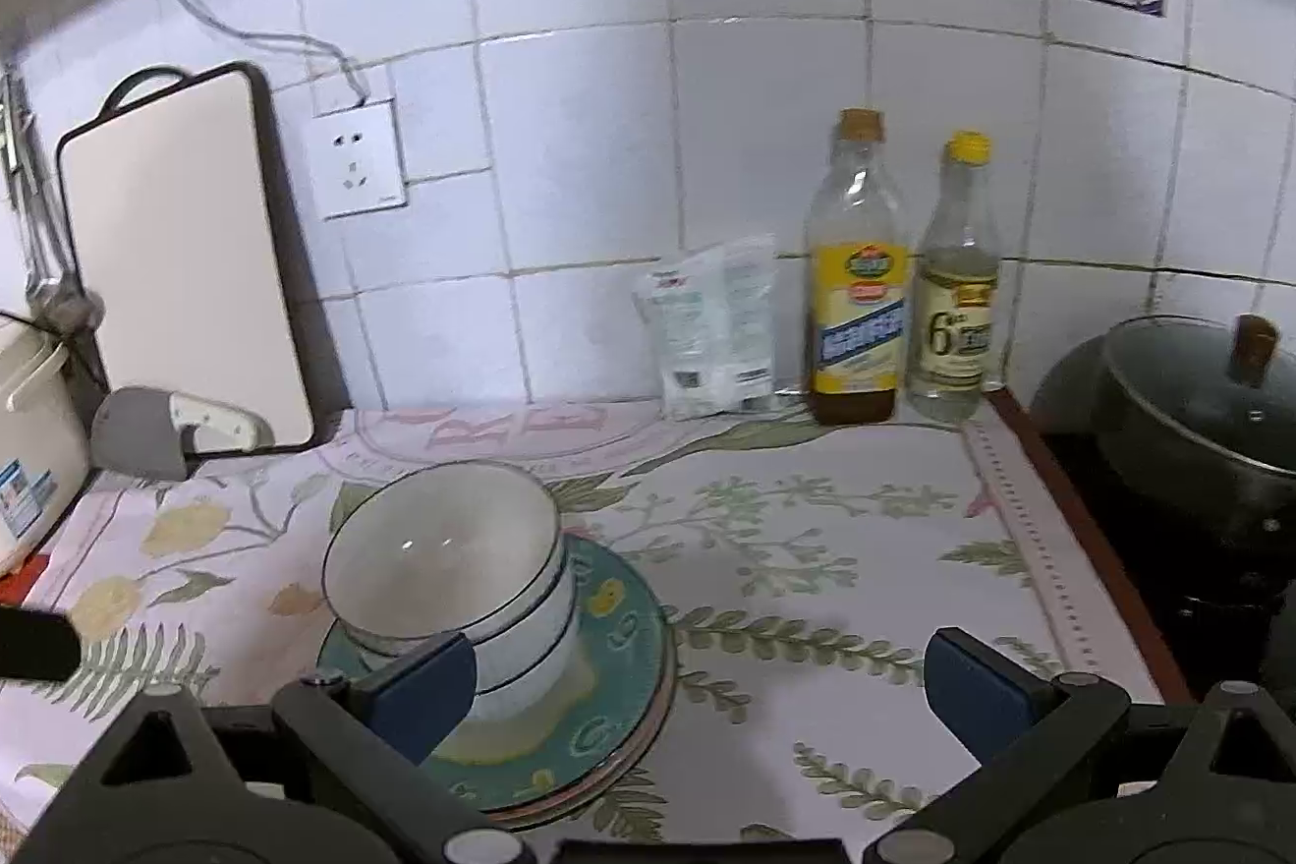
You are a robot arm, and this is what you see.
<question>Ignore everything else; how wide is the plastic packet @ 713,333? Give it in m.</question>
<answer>0.106 m.</answer>
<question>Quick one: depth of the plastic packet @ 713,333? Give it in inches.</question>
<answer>23.7 in.</answer>
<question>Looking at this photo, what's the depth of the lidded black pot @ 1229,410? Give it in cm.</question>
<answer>43.6 cm.</answer>
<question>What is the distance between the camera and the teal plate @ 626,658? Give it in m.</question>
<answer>0.392 m.</answer>
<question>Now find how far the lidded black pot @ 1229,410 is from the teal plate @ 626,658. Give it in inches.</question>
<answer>18.1 in.</answer>
